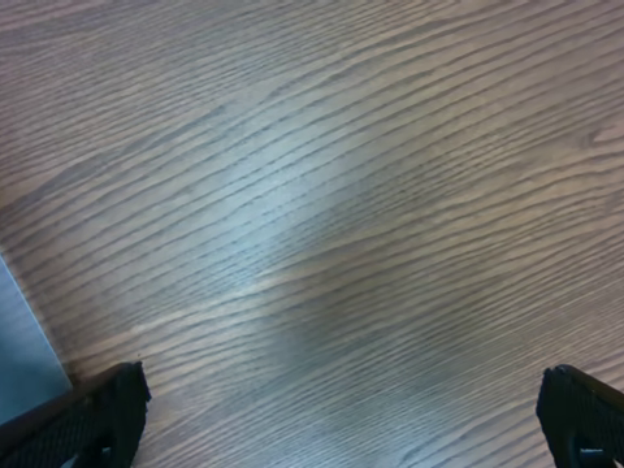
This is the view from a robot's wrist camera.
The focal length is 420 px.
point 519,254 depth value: 307mm
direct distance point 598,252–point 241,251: 271mm
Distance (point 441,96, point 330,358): 208mm
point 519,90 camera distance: 302mm
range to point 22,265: 304mm
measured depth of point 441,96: 302mm
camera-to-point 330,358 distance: 309mm
